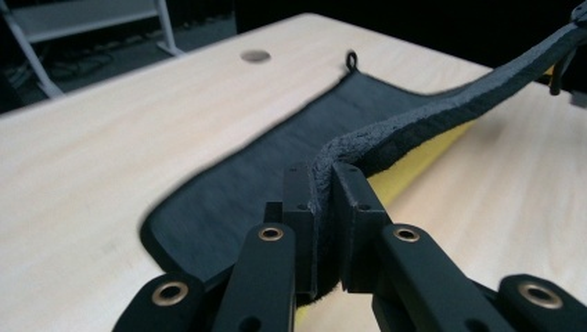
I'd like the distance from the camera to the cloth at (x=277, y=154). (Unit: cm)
32.1
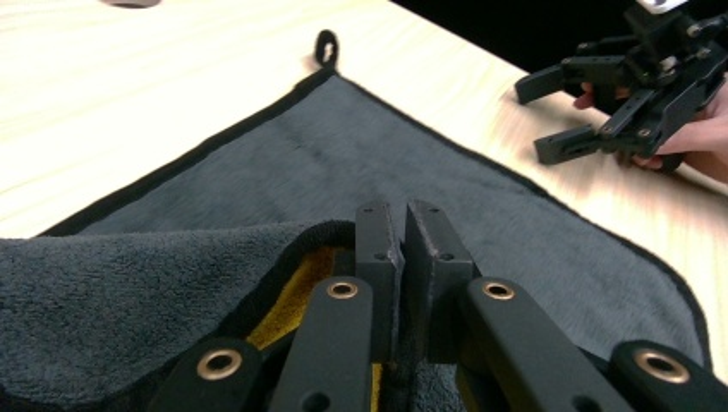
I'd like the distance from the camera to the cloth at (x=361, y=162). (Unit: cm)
24.1
